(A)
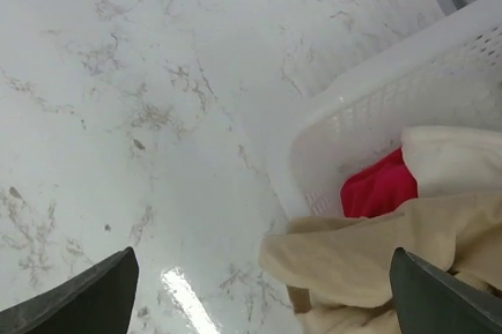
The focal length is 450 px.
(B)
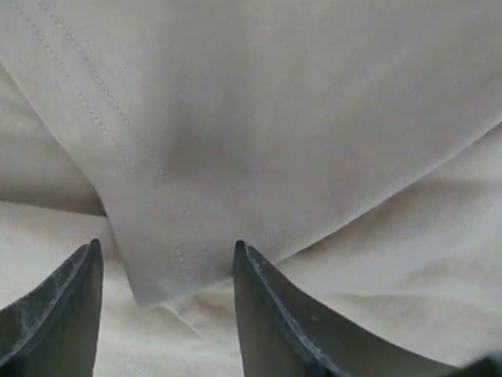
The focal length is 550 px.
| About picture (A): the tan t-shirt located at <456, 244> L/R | right |
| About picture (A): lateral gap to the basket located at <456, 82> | right 5.8 inches |
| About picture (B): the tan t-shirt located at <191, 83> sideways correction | right 0.3 inches |
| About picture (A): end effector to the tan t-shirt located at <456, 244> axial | 2.8 inches |
